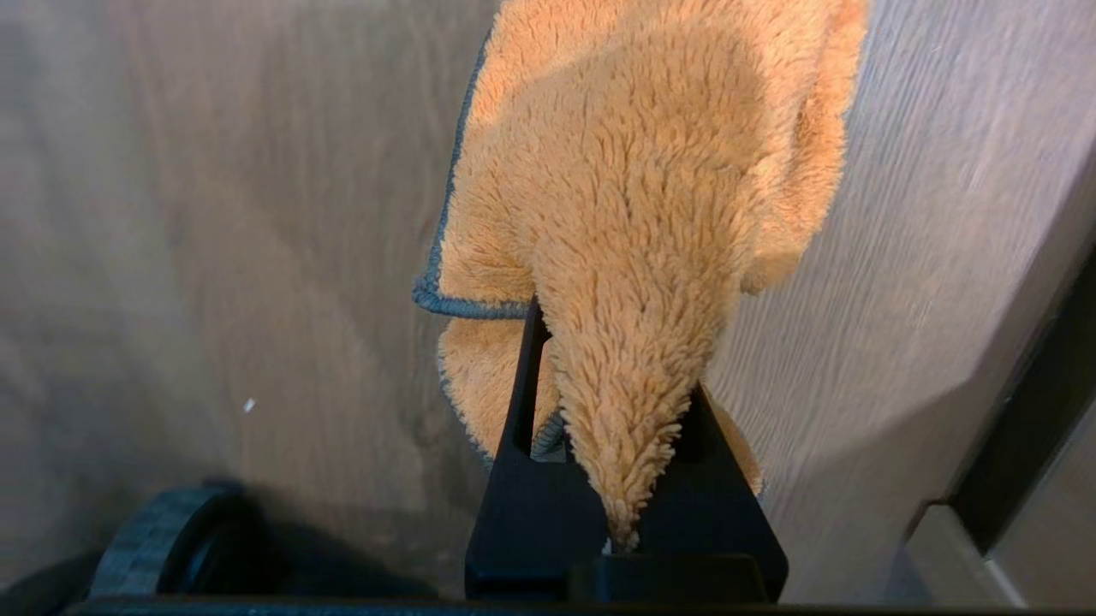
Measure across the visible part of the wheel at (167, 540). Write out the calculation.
Physical size ≈ 13.4 cm
Opposite edges: (112, 542), (268, 539)
Apparent size = √((268 - 112)² + (542 - 539)²) = 156 px
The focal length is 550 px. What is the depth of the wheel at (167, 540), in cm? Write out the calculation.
Distance from the camera = focal length · physical size / apparent size = 550 · 13.4 / 156 = 47.2 cm
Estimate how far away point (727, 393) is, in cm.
43.8
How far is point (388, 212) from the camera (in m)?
0.389
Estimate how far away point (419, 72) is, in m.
0.347
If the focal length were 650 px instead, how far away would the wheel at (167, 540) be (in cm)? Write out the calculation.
Distance from the camera = focal length · physical size / apparent size = 650 · 13.4 / 156 = 55.8 cm
